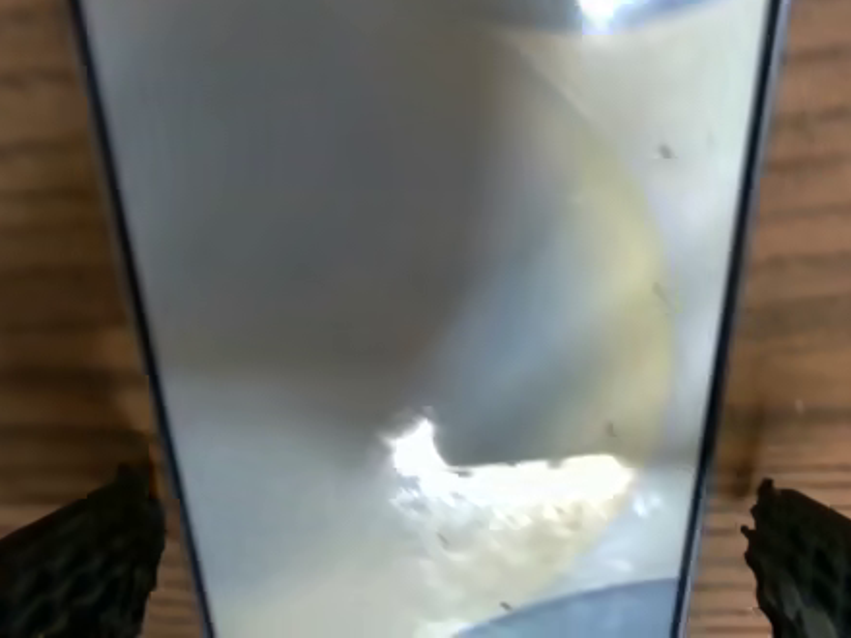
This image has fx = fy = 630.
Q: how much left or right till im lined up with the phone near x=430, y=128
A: 3 mm to the left
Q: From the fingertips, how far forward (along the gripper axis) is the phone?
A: 5 mm
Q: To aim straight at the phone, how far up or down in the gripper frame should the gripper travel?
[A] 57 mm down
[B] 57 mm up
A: [B]
